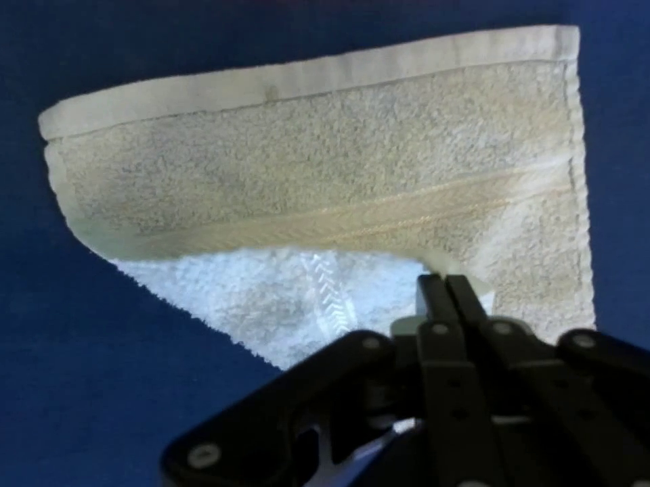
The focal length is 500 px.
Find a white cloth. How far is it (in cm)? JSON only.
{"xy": [272, 187], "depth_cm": 21.8}
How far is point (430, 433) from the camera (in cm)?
8.4
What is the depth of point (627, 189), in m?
0.248
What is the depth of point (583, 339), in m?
0.121
